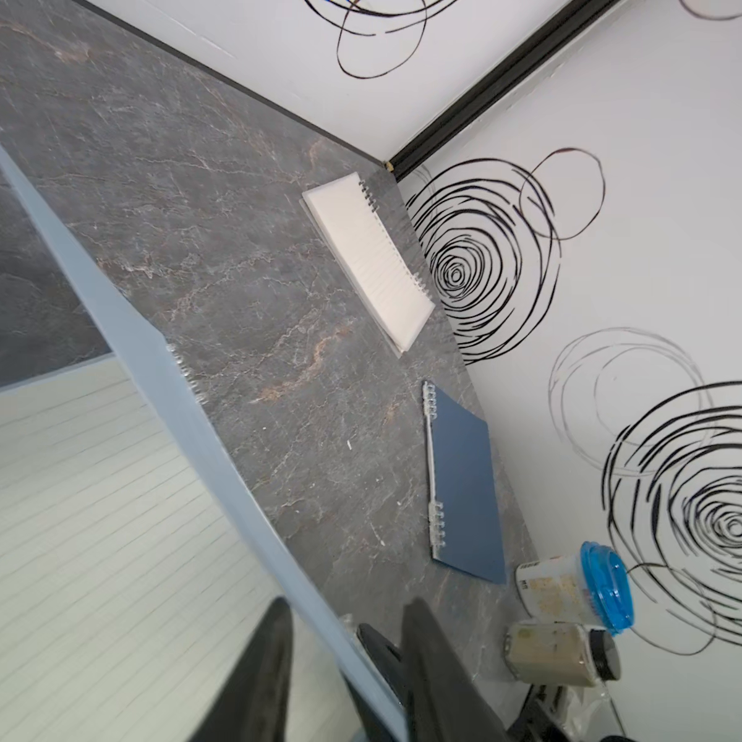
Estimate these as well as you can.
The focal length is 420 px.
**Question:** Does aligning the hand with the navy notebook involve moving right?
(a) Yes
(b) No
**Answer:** a

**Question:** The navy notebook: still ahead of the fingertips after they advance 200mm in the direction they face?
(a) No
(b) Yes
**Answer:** b

